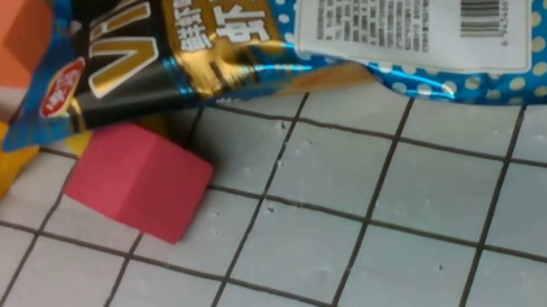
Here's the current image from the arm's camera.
The span of the pink cube seen at x=134, y=177 from edge to edge is 5 cm.
Of the two, the pink cube seen at x=134, y=177 and the orange block seen at x=4, y=18, the farther is the orange block.
